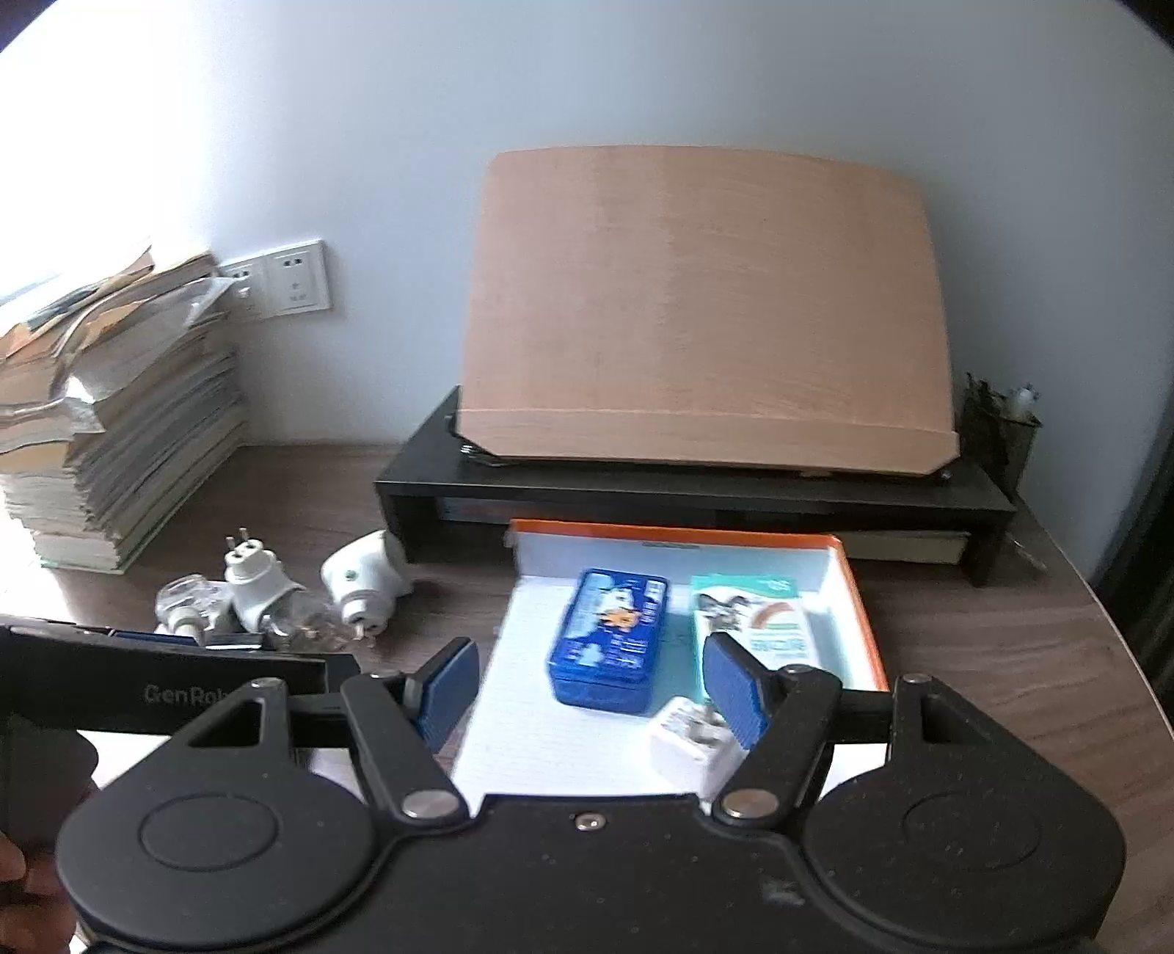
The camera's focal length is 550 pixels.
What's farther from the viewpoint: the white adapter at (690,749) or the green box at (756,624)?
The green box is the farther one.

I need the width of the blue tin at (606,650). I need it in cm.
5.8 cm, roughly.

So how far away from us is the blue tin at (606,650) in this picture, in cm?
About 29.9 cm from the camera.

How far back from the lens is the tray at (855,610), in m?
Its depth is about 0.297 m.

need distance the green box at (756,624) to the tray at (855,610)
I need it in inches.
That's roughly 2.4 in.

